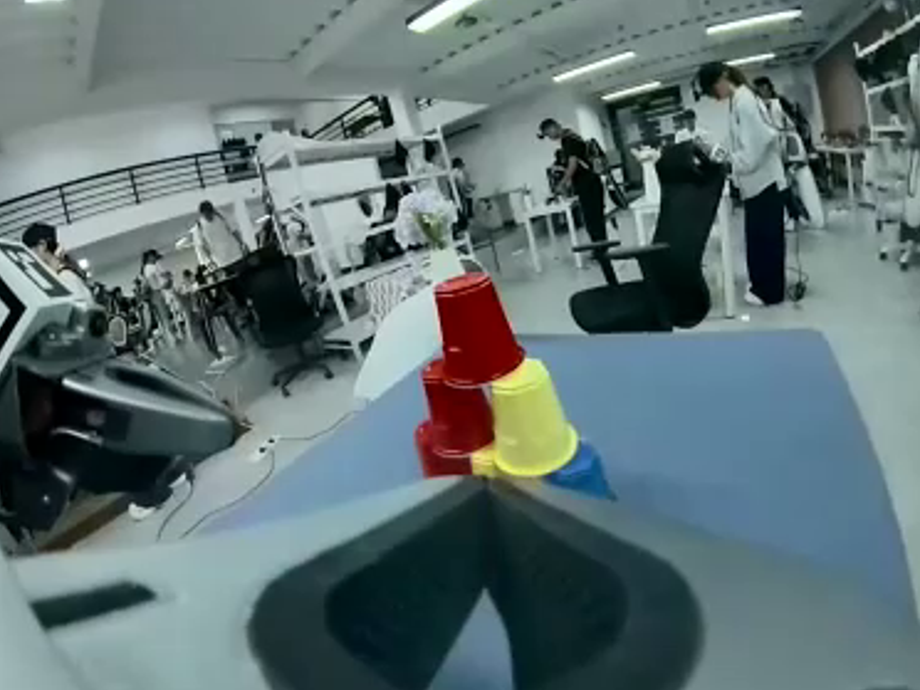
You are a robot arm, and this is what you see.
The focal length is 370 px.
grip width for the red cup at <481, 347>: 52 mm
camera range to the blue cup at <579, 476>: 273 mm
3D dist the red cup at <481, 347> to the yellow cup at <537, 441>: 86 mm
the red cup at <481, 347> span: 87 mm
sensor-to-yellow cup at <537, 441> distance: 279 mm
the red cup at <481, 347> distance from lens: 286 mm
